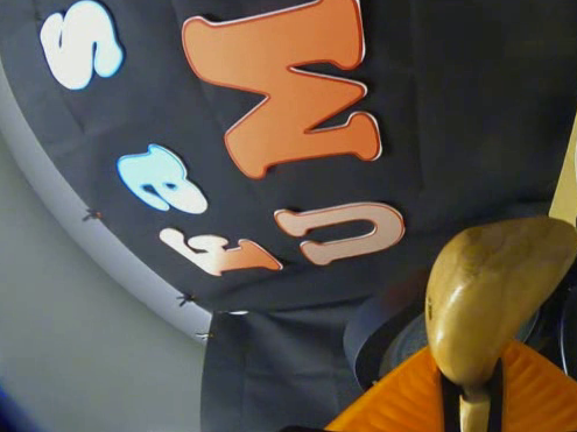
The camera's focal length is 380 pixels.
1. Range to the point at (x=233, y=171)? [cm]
I'd say 78.1 cm.
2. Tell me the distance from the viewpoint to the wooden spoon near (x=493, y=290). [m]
Around 0.085 m.
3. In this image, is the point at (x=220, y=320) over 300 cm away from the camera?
no
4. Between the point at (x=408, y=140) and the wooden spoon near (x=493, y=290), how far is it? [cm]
~60.9 cm
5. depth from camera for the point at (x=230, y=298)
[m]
Its depth is about 1.227 m.
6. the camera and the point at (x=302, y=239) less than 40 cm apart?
no
